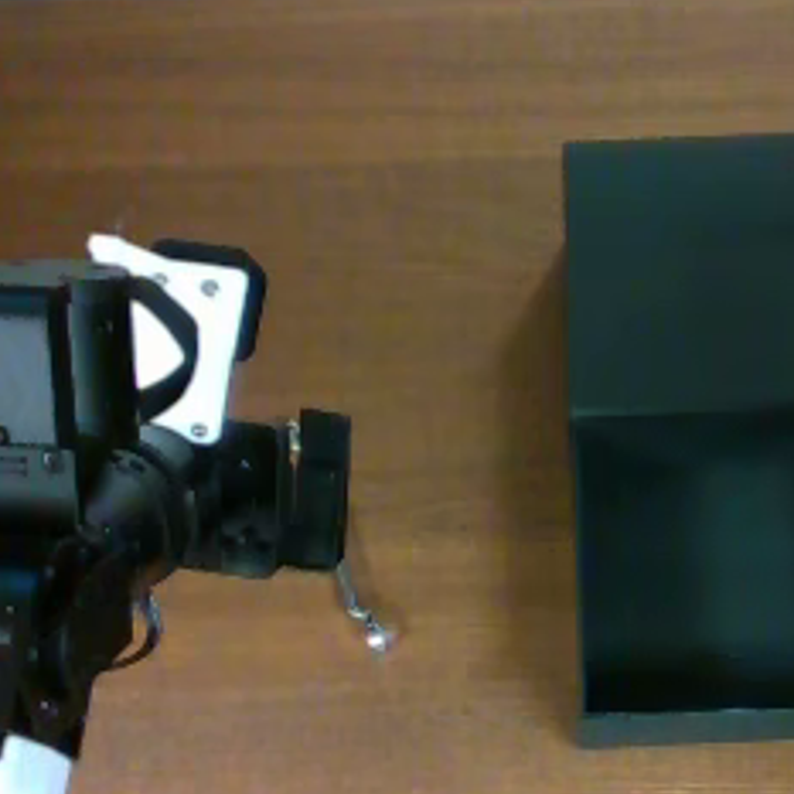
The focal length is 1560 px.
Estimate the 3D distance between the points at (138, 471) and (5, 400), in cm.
8.2
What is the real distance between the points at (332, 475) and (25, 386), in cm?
16.5
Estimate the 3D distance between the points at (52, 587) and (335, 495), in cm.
18.5
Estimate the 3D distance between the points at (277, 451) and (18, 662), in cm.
18.8
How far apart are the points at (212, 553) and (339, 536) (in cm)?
5.1
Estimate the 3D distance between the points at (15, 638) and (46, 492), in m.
0.07
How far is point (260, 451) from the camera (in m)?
0.62
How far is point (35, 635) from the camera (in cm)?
45.0
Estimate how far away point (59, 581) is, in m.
0.47
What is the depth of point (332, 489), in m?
0.64
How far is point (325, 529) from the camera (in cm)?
64.2
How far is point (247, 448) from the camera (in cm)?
61.6
